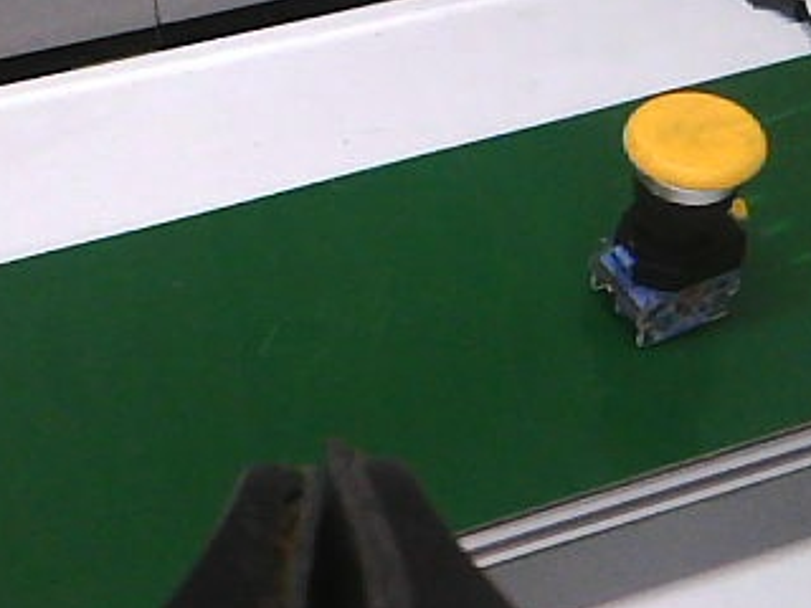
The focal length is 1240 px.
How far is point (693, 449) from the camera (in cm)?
36.2
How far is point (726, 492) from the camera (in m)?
0.371
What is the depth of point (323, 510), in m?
0.113
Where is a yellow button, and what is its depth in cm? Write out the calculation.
Position in the image: (695, 140)
Edges: (624, 141), (766, 141)
Apparent span = 766 - 624 = 142 px
Actual span ~ 3.6 cm
Distance = focal length * actual span / apparent span = 1240 * 3.6 / 142 = 31.4 cm
